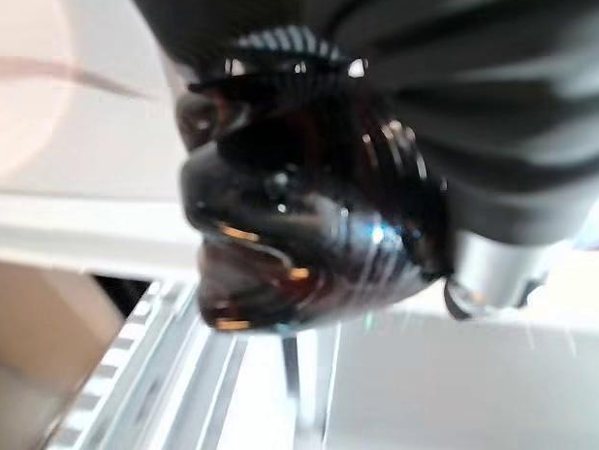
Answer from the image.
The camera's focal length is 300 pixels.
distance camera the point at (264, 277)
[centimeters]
8 cm
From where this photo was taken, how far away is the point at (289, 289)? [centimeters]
8 cm
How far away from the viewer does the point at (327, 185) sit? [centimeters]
7 cm
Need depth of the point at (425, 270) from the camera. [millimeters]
81 mm
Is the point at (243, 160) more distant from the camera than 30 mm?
yes
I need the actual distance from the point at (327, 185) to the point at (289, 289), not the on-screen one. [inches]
1 in
